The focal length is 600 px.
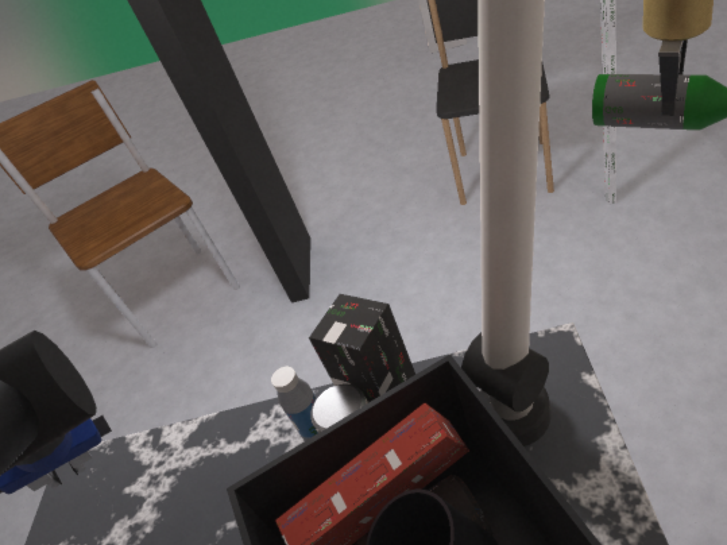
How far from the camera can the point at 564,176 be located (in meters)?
2.523

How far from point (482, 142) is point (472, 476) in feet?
1.358

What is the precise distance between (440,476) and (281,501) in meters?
0.196

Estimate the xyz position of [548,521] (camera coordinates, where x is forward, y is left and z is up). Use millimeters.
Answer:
(584, -184, -246)

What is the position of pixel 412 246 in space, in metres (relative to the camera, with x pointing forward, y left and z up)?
(2.482, -0.210, 0.110)

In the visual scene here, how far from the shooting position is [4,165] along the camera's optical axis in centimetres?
228.0

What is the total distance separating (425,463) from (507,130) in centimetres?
32.6

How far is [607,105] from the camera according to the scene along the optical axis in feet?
2.471

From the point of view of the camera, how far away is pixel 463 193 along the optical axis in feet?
8.326

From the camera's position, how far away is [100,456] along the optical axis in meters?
0.932

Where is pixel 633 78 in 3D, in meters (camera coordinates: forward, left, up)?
(0.740, -0.354, 0.254)

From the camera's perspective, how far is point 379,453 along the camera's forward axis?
23.05 inches

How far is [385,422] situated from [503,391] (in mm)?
135

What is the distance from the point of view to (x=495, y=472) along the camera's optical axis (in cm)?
71.9

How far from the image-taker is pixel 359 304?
72.2 centimetres

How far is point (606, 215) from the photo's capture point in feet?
7.474

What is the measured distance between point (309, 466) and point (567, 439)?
0.314 metres
